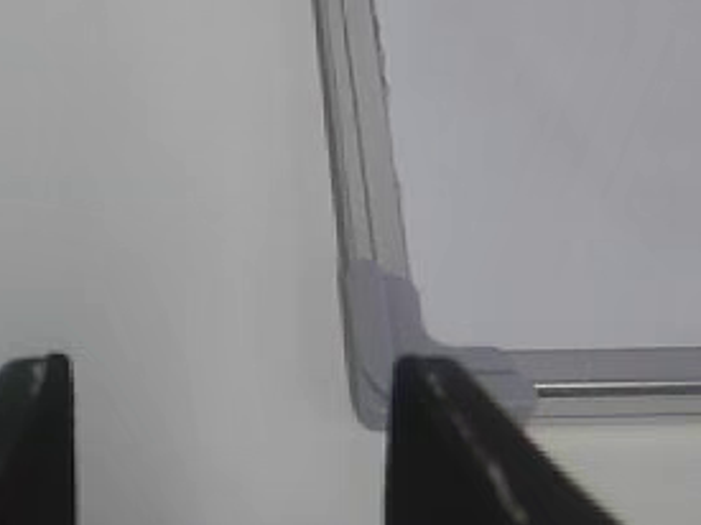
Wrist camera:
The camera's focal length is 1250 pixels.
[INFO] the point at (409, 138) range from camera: 16.4 inches.
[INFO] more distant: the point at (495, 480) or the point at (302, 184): The point at (302, 184).
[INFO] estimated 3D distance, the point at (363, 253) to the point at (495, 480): 11.6 inches.
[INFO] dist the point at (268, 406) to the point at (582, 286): 4.0 inches.
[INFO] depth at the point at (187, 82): 16.8 inches.
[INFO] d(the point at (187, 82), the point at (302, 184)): 2.2 inches.
